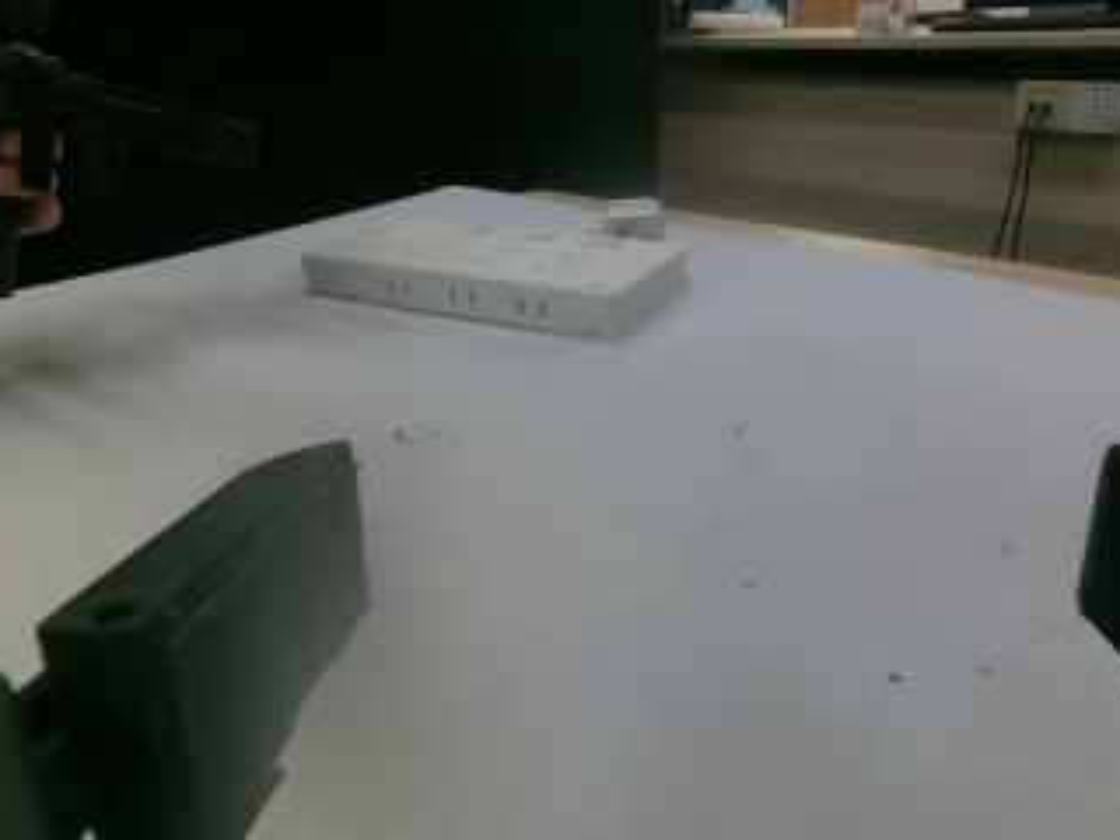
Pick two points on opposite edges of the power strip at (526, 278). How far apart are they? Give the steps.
True size ≈ 22.0 cm
Opposite edges: (302, 260), (678, 291)
Size in the image = √((678 − 302)² + (291 − 260)²) = 377 px
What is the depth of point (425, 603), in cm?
21.2
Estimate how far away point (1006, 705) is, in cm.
17.4
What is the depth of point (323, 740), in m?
0.173
